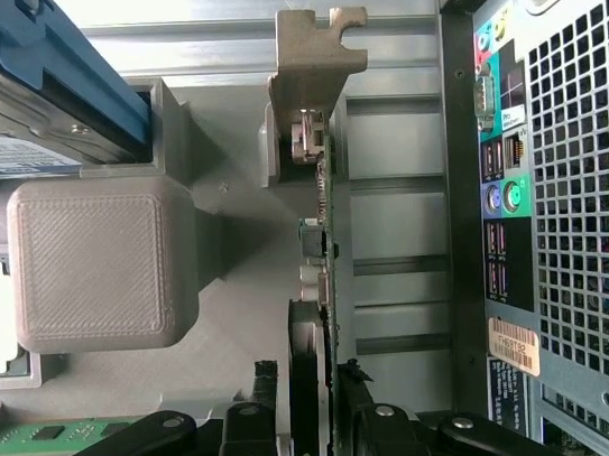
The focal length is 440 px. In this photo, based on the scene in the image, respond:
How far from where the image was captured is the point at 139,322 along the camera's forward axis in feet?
0.230

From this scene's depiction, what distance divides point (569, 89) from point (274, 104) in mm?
100

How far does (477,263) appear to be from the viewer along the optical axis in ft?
0.679

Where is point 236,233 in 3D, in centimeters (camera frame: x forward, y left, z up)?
(21.0, 3.3, -0.3)

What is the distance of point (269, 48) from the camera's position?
218 mm

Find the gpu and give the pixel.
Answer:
[313,290]

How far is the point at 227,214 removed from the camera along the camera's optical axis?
210 mm

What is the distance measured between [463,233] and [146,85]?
0.498 feet

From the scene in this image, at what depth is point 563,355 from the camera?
0.155 meters

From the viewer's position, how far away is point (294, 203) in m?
0.213

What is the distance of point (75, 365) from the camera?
0.202 meters

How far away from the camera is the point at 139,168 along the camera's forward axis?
17.1 cm

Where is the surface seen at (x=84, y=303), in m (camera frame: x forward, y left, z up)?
(0.069, 0.035, -0.012)

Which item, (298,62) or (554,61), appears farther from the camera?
(554,61)

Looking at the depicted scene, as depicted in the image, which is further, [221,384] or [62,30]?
[221,384]

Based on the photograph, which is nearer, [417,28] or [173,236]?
[173,236]

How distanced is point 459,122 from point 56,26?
0.549 feet

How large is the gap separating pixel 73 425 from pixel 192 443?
0.456 feet
